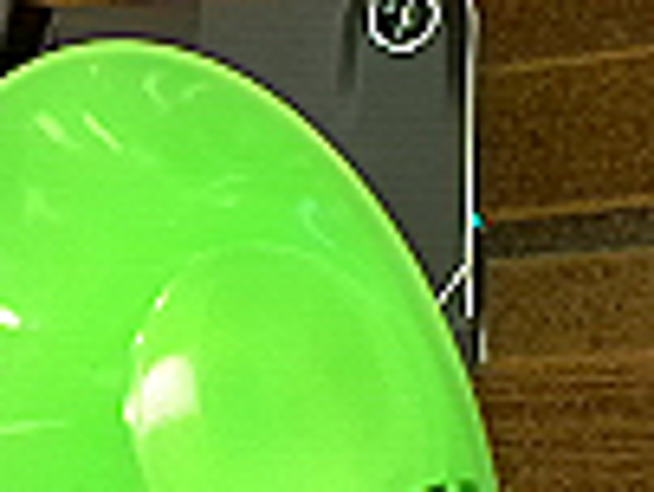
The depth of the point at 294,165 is 13.9 centimetres.
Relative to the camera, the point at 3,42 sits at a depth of 54.1 centimetres.
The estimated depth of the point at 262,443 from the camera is 16.8 centimetres.
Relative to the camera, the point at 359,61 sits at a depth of 45.2 centimetres.
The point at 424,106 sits 43.7 centimetres from the camera.
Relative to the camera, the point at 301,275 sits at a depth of 16.4 centimetres.
